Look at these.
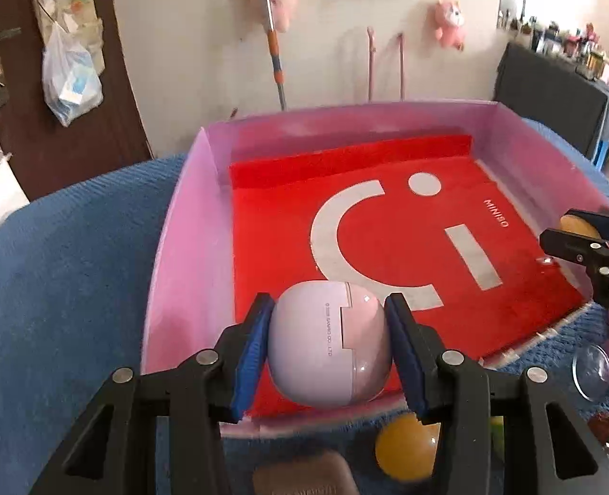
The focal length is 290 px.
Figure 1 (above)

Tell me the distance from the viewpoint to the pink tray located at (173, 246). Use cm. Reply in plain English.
Roughly 15.0 cm from the viewpoint.
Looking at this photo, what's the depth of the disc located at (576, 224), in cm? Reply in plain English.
The depth is 14.1 cm.
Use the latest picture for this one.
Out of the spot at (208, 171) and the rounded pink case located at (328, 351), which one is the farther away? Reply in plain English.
The spot at (208, 171) lies farther out.
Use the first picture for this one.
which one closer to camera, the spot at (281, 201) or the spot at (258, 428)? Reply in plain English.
That's the spot at (258, 428).
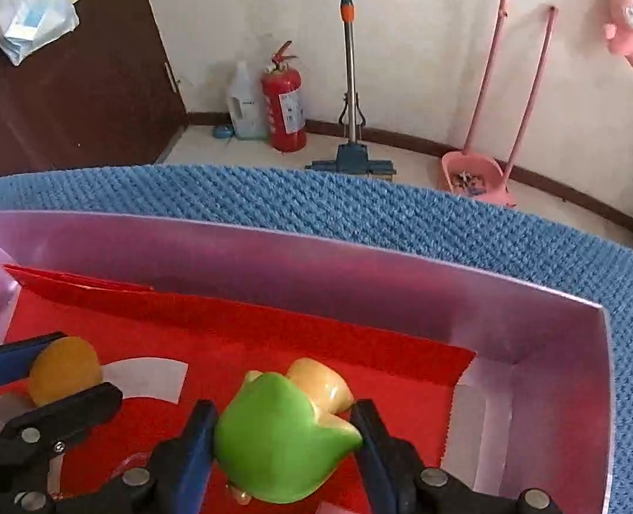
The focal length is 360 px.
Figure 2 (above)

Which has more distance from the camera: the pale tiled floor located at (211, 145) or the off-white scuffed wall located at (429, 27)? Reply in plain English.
The pale tiled floor is the farther one.
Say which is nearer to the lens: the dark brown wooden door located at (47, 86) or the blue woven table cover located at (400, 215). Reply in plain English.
The closer one is the blue woven table cover.
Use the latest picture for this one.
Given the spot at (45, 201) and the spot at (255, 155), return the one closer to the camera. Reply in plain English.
The spot at (45, 201) is closer.
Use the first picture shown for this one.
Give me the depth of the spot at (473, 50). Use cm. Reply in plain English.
Roughly 100.7 cm from the viewpoint.
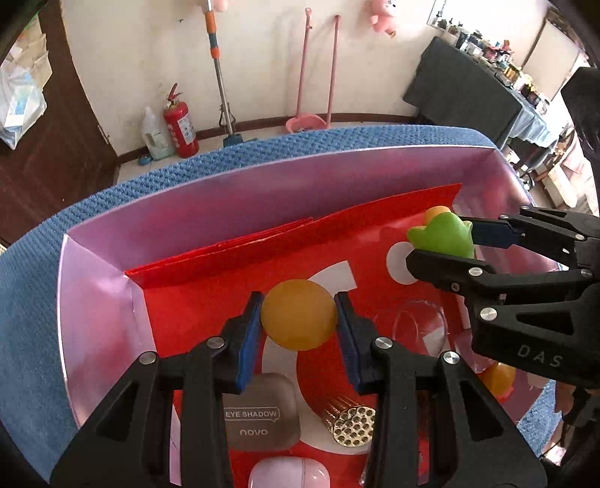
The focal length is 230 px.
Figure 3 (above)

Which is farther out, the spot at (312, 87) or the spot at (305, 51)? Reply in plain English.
the spot at (312, 87)
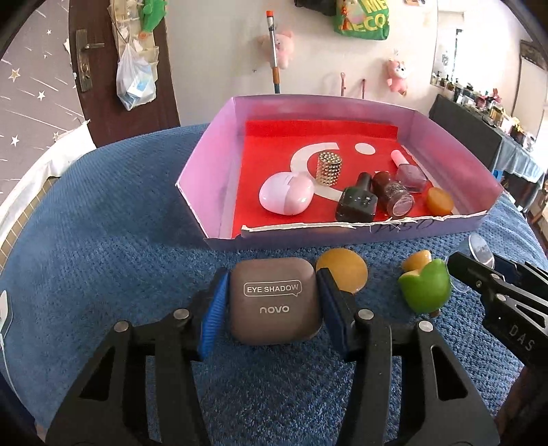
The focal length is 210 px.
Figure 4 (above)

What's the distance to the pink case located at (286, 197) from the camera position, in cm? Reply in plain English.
About 17.4 cm from the camera.
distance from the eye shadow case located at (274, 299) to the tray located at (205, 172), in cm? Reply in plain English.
About 11.6 cm apart.
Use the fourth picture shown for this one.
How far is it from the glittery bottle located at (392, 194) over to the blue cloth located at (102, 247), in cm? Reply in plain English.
They're about 29.8 cm apart.
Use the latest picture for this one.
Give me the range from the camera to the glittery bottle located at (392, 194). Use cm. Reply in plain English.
It's about 17.9 cm away.
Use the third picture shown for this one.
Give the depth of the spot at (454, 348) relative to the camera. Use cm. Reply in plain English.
The depth is 12.9 cm.
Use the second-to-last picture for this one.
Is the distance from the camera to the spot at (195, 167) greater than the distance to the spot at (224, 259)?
yes
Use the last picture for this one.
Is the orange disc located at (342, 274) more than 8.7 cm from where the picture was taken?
yes
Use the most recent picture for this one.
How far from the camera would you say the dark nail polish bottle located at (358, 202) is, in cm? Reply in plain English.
I'd say 17.2 cm.
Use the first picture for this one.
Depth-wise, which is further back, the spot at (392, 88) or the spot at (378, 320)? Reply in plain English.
I think the spot at (392, 88).
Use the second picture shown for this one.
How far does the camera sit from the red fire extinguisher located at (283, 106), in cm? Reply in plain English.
That's 110.1 cm.
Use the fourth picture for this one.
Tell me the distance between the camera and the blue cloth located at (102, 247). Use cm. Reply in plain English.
It's roughly 16.9 cm from the lens.
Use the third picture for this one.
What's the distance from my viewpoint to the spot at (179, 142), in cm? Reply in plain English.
Maybe 96.3 cm.
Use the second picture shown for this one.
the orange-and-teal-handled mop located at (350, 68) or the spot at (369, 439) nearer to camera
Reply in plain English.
The spot at (369, 439) is nearer the lens.
